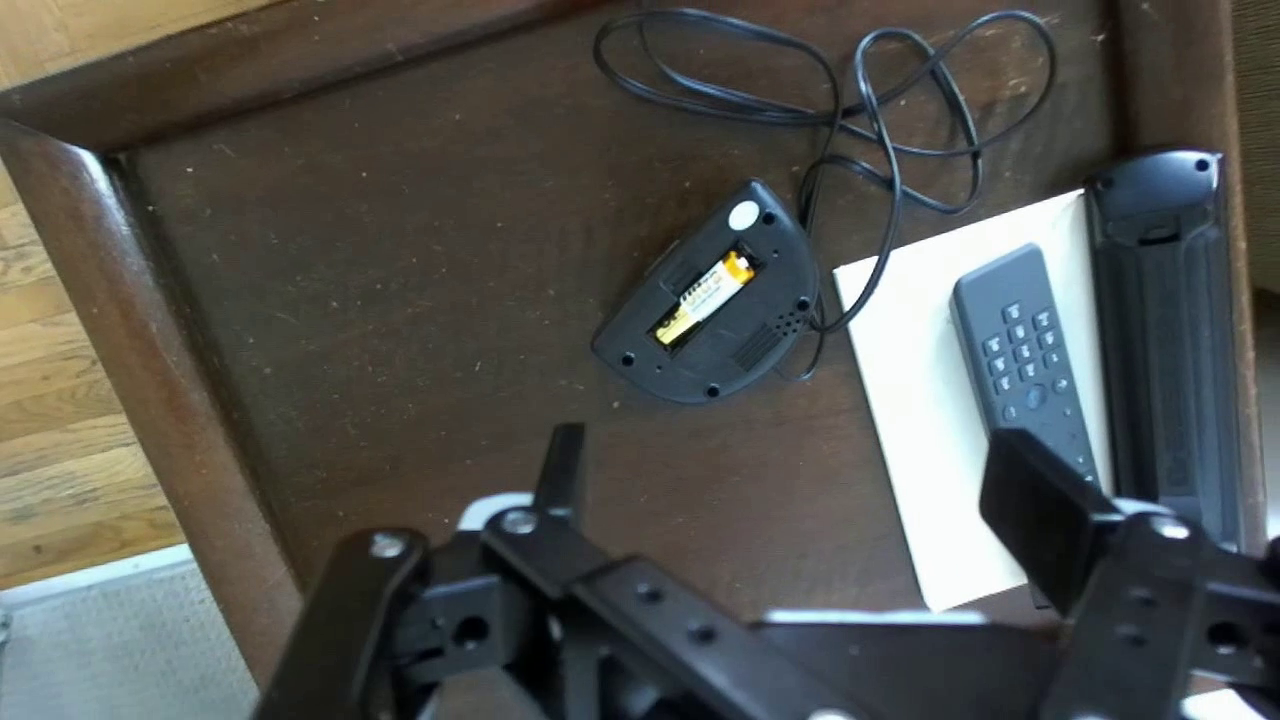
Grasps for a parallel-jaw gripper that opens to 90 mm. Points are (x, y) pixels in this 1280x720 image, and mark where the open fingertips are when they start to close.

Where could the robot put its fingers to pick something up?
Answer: [[674, 135], [710, 54]]

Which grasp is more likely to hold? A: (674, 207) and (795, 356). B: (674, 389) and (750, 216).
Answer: A

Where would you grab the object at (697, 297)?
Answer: [[641, 236], [778, 372]]

